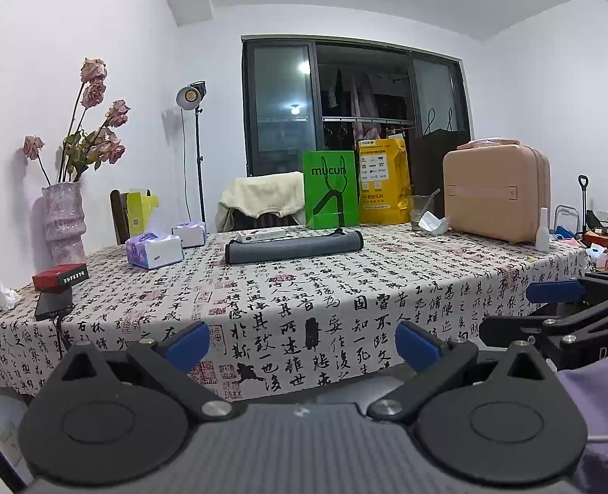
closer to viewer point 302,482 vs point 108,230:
point 302,482
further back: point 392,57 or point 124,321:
point 392,57
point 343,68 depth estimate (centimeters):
319.0
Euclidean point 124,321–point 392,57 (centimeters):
329.4
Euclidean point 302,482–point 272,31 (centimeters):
289.4
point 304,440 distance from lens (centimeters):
4.9
